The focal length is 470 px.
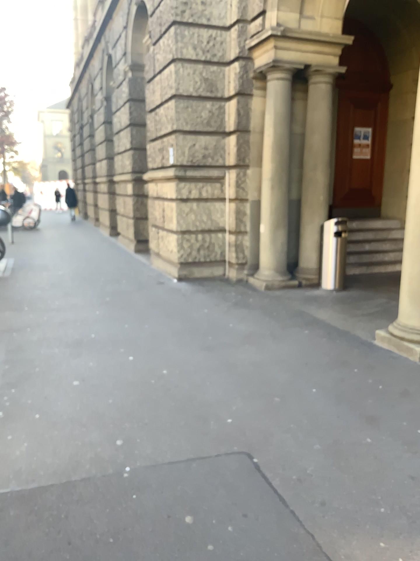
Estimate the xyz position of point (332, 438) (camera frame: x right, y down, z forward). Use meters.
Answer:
(0.76, 1.01, 2.90)

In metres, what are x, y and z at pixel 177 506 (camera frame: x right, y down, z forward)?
(-0.15, 1.12, 2.27)

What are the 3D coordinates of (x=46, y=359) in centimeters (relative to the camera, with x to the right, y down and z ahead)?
(-141, 74, 408)

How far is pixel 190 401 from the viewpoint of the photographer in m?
3.37

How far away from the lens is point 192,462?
2641 millimetres

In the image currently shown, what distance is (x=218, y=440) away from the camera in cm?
287

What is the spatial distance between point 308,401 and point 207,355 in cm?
115

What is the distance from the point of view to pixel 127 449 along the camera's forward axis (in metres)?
2.76

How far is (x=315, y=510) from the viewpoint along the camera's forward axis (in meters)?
2.28

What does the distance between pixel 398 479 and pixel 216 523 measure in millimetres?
1031

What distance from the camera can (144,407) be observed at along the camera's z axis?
3.26m

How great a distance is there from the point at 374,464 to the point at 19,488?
1900mm

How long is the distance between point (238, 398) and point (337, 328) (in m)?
1.90

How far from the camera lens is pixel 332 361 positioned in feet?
13.4

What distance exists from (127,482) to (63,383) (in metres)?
1.37

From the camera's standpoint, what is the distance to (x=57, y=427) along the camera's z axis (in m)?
2.97

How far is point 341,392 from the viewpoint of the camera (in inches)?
138
